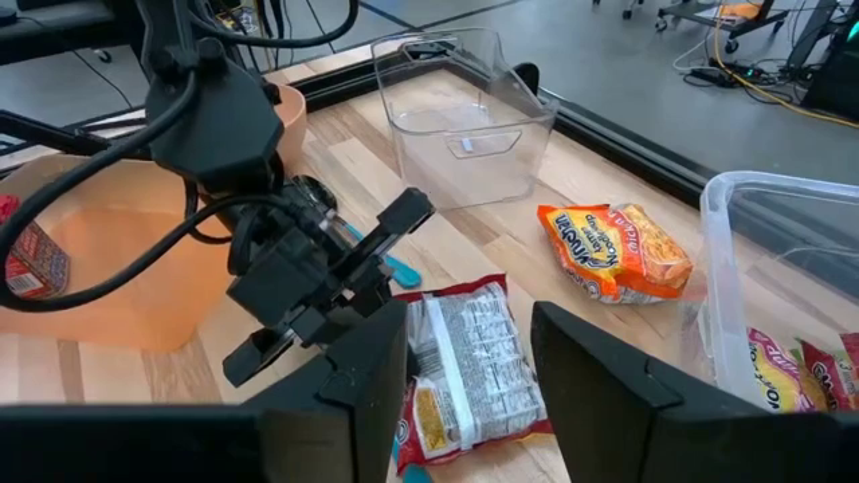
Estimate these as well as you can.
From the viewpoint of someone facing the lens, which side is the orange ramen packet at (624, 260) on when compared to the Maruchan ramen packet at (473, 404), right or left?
left
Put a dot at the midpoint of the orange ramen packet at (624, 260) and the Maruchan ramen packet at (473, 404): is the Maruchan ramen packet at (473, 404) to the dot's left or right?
left
